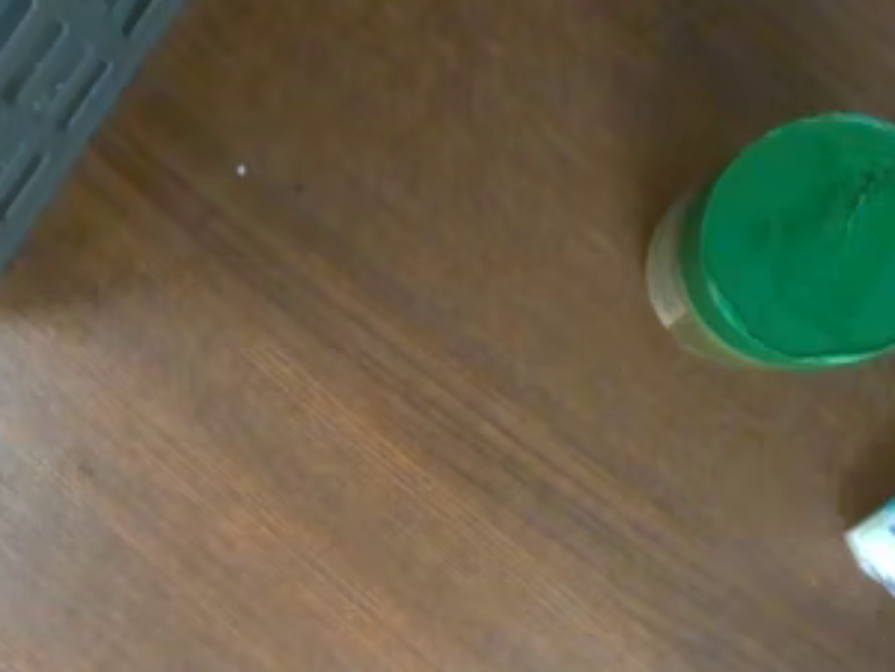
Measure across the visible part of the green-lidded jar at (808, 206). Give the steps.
Physical size ~ 6.5 cm
Opposite edges: (808, 117), (808, 367)
Size in pixels = 367 - 117 = 250 px
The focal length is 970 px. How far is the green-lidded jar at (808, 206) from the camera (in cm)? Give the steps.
Distance from the camera = focal length * physical size / size in pixels = 970 * 6.5 / 250 = 25.2 cm
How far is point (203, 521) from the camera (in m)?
0.37
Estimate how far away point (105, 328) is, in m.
0.37
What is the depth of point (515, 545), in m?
0.35
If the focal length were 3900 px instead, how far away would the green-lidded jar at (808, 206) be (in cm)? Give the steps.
Distance from the camera = focal length * physical size / size in pixels = 3900 * 6.5 / 250 = 101.4 cm
